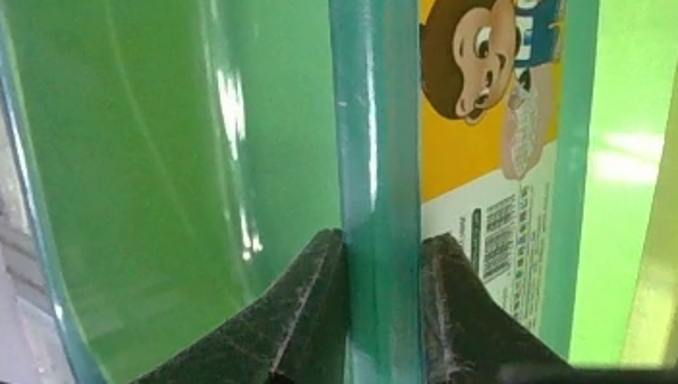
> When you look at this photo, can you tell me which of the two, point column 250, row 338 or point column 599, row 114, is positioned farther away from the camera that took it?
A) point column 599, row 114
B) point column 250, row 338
A
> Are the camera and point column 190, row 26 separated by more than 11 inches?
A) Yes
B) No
A
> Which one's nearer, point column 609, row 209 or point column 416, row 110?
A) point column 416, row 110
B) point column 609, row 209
A
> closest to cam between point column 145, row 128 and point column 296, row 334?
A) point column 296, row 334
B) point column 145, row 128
A
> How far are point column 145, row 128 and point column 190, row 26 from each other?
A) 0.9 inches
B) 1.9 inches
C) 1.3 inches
B
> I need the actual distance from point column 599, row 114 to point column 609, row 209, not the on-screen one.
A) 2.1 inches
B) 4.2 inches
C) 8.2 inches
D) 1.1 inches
D
